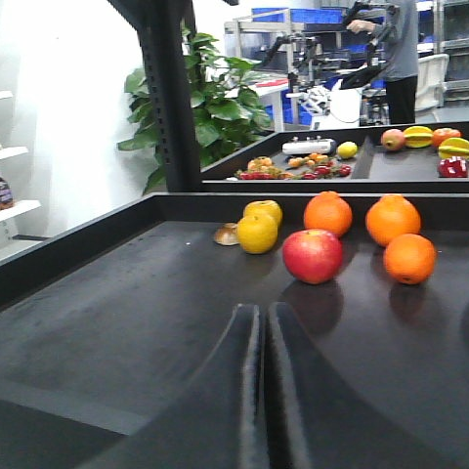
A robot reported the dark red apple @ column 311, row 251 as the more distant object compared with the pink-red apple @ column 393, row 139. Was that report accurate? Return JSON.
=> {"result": "no"}
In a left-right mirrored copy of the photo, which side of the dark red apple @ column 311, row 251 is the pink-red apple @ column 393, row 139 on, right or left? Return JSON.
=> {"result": "left"}
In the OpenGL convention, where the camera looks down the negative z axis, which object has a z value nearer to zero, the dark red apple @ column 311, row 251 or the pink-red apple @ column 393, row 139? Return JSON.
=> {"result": "the dark red apple"}
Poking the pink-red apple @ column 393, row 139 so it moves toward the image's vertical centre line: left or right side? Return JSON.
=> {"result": "right"}
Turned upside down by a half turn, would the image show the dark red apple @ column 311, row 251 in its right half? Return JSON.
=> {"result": "no"}
